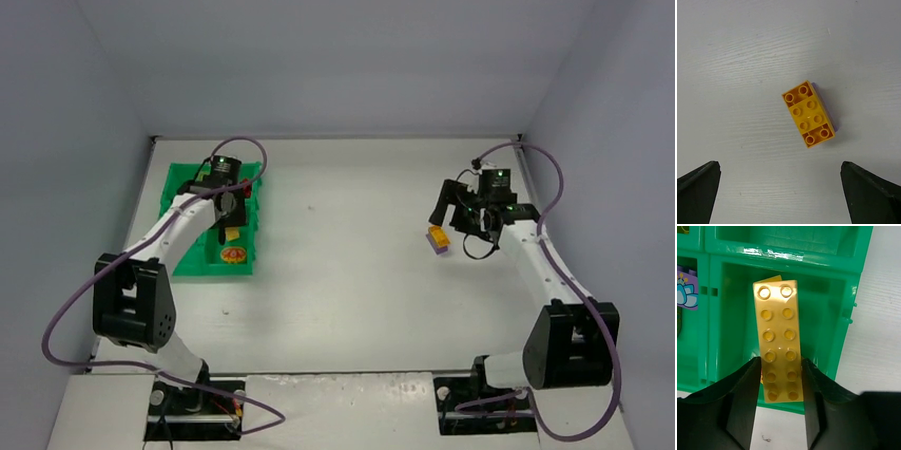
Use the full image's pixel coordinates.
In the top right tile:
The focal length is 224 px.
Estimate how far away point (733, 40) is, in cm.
27.9
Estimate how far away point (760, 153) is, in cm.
29.3
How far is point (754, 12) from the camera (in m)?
0.264
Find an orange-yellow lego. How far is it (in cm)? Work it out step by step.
Location: (809, 113)
Edge pixels: (795, 86), (823, 141)
Span in pixels = √((823 - 795)² + (141 - 86)²) = 62 px
True span ≈ 6.3 cm
Distance = focal length · true span / span in pixels = 224 · 6.3 / 62 = 22.8 cm
